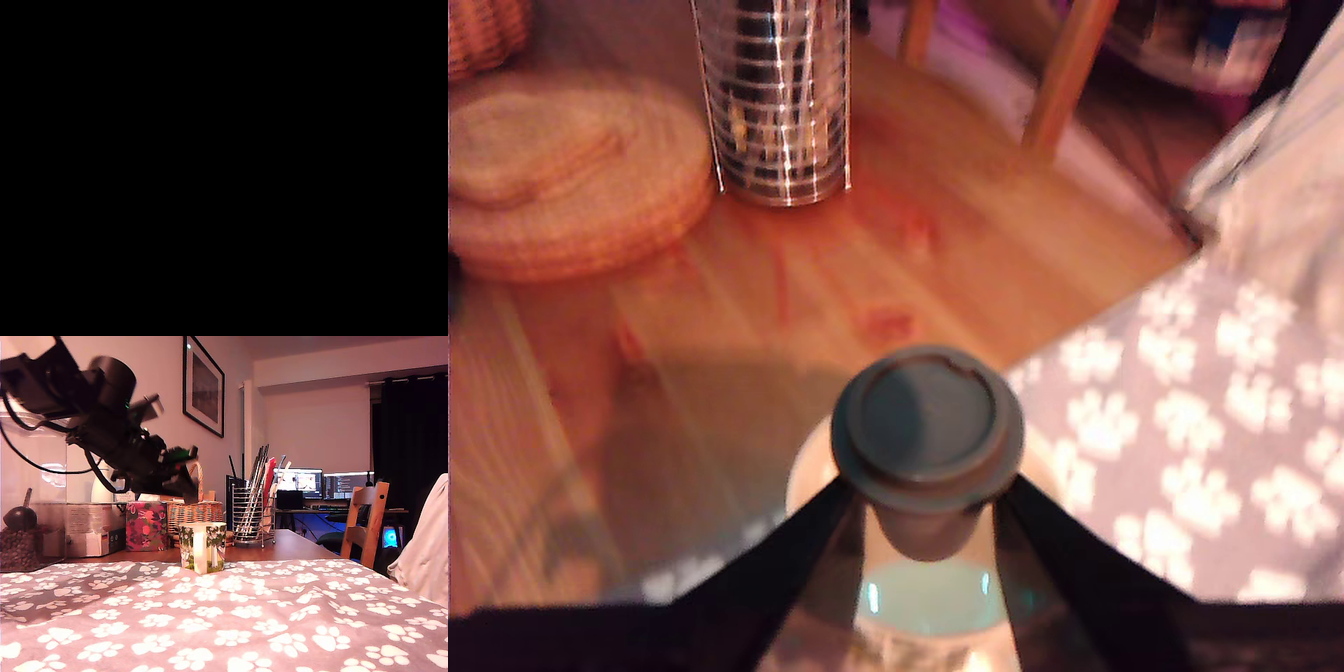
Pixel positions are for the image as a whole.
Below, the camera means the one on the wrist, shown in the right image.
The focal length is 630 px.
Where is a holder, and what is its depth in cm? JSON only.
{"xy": [773, 98], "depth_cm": 36.7}
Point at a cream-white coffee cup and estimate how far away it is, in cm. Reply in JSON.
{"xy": [807, 474], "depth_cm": 19.0}
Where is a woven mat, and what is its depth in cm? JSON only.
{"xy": [576, 173], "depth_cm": 36.4}
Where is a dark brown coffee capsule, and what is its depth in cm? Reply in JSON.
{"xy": [926, 417], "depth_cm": 11.2}
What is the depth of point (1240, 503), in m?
0.276
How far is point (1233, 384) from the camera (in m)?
0.323
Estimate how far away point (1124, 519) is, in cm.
26.7
